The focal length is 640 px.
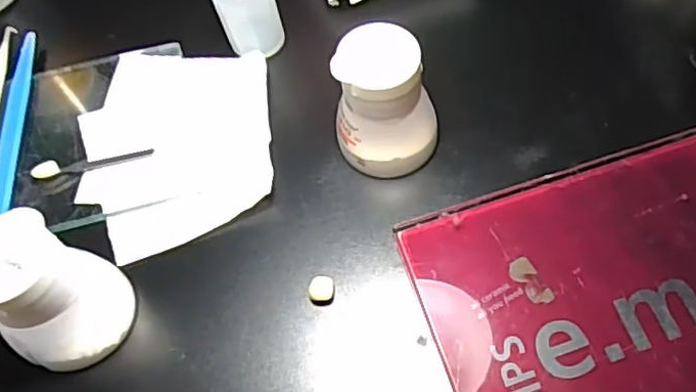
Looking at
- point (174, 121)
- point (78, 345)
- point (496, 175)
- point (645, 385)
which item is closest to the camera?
point (645, 385)

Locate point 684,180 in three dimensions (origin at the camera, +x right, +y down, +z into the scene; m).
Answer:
(0.164, -0.008, 0.296)

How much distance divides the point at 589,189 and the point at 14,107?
29.5 centimetres

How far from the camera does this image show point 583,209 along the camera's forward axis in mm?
295

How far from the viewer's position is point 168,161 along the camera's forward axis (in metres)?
0.345

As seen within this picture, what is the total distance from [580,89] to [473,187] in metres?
0.087

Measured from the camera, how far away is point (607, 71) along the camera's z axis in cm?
34.4

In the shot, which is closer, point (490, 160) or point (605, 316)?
point (605, 316)

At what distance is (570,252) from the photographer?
285 millimetres

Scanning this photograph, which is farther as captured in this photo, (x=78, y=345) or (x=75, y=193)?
(x=75, y=193)

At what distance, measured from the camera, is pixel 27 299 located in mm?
253

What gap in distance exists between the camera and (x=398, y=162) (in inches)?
12.41

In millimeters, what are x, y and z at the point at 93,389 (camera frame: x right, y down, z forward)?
(-108, 84, 294)

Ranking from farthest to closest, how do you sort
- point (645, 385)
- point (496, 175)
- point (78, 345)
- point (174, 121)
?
1. point (174, 121)
2. point (496, 175)
3. point (78, 345)
4. point (645, 385)

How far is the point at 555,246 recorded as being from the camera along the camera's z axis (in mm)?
288

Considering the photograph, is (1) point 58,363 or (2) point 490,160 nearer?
(1) point 58,363

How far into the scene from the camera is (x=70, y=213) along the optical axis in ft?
1.099

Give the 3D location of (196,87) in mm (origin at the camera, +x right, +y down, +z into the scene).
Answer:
(-79, -57, 363)

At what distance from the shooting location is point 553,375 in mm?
263

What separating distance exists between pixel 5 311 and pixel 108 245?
7.0cm

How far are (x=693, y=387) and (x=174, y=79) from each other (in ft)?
0.981

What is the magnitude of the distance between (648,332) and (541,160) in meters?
0.101

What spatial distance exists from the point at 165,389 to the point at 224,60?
7.00 inches
